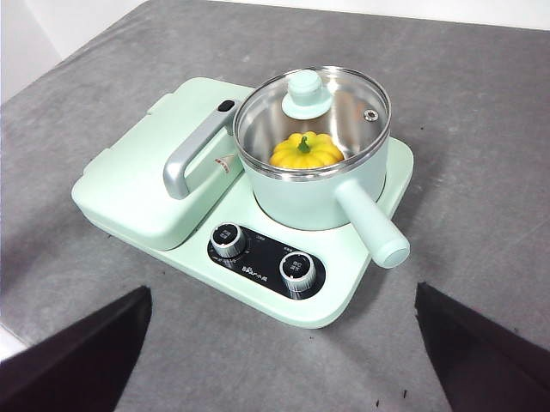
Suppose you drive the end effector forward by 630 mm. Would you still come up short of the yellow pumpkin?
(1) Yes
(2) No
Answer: 2
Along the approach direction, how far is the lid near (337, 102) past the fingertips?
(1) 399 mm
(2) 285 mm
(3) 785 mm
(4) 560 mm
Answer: 2
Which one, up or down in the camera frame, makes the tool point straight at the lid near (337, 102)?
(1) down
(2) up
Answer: 2
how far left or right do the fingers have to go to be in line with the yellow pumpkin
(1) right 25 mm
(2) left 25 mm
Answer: 1
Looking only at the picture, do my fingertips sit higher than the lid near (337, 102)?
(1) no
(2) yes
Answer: 1
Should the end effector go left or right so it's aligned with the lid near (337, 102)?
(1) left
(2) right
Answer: 2
